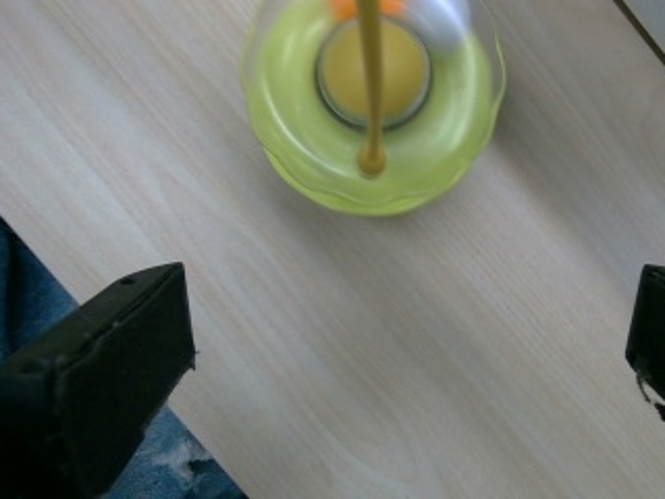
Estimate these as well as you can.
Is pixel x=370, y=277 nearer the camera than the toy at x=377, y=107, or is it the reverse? the toy at x=377, y=107
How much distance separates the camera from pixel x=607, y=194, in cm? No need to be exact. 19 cm
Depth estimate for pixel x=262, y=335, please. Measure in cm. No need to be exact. 20 cm
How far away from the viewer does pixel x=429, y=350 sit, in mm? 197 mm
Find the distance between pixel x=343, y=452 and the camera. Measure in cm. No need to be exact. 20 cm
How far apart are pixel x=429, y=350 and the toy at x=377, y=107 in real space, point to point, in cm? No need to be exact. 11 cm
